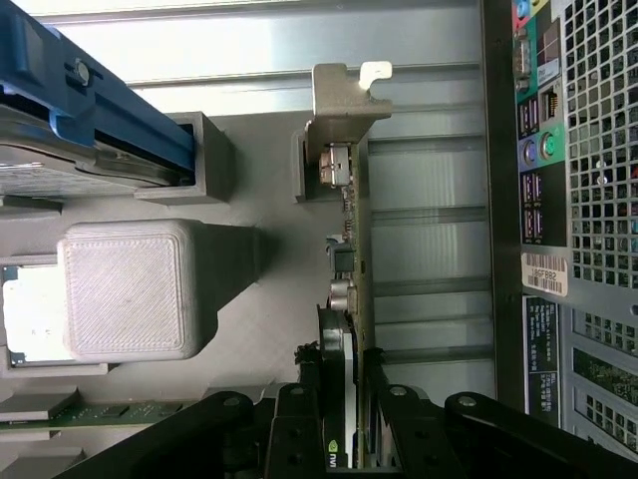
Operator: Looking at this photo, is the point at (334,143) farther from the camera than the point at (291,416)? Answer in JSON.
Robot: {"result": true}
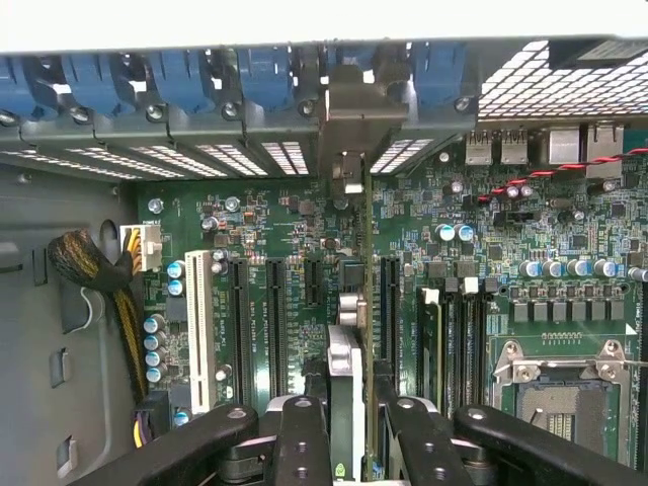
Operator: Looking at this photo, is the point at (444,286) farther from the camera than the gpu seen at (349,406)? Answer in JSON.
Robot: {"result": true}
